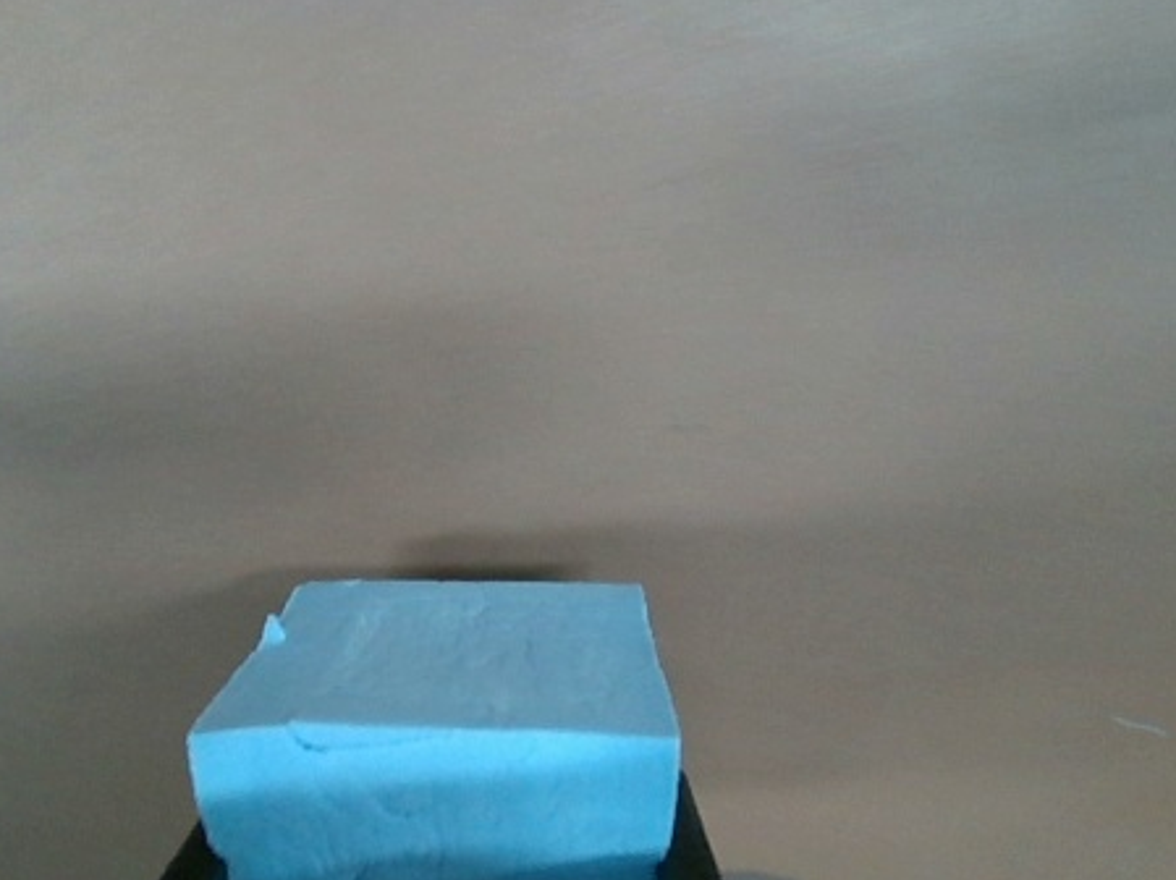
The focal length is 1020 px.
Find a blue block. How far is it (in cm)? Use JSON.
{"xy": [438, 766], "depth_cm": 13.0}
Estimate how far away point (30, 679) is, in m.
0.21
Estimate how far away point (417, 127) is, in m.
0.19
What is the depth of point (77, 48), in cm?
18.1
